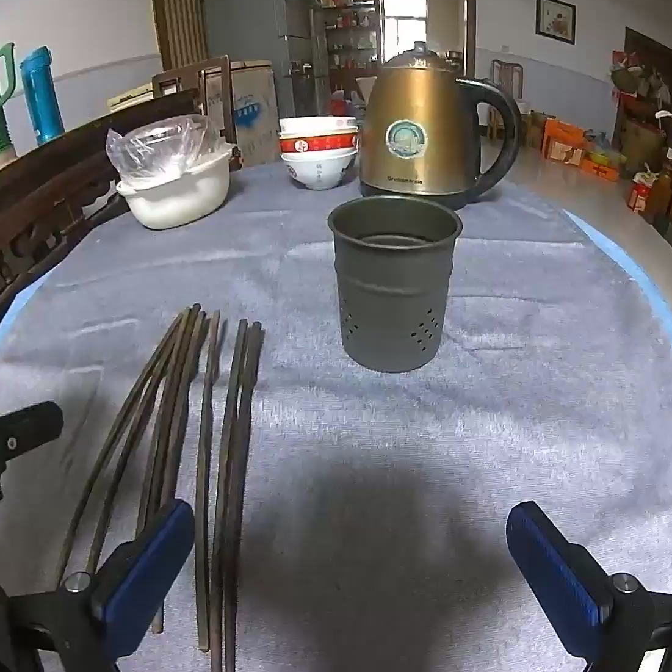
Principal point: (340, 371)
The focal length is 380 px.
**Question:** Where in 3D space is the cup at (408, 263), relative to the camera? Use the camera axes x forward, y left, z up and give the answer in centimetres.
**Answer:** [19.4, -3.3, 7.0]

